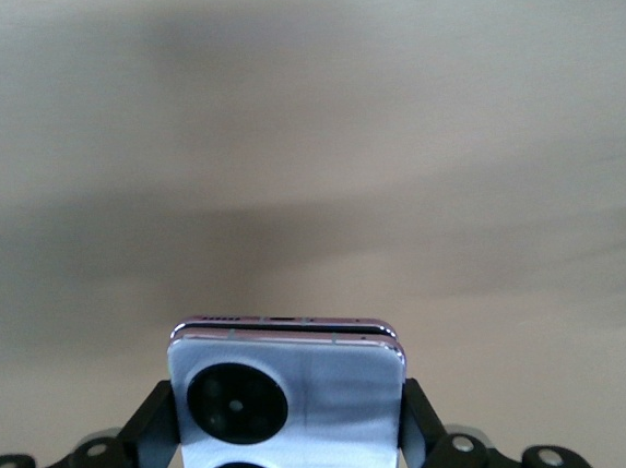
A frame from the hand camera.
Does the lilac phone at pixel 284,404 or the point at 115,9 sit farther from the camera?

the point at 115,9

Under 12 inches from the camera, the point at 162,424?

yes

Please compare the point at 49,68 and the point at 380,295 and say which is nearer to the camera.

the point at 49,68

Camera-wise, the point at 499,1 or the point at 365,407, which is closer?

the point at 365,407

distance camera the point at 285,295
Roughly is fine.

approx. 12 inches

